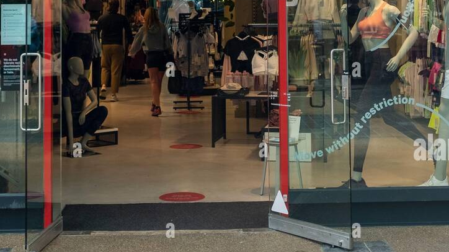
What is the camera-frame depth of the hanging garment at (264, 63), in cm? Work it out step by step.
Edges: (251, 63), (278, 63)
True span parallel to the image plane ≈ 30.5 cm
Apparent span = 278 - 251 = 27 px
Focal length ≈ 750 px
Distance from the camera = focal length · true span / apparent span = 750 · 30.5 / 27 = 847.2 cm
